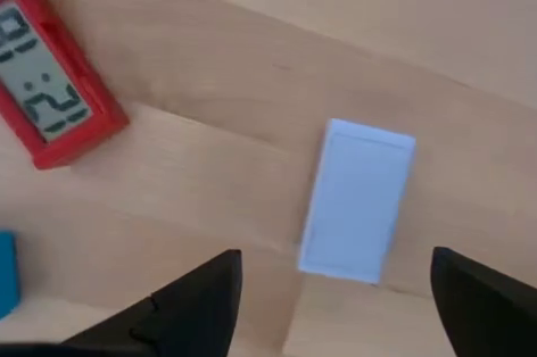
Input: Would turning the camera to the left make the pale blue block at column 366, row 159 drift toward the edge of the frame?
Output: yes
Input: Pulling a string tight with the red digital clock as the anchor and the pale blue block at column 366, row 159 as the far end, which way does it stretch in the image, right or left?
Output: right
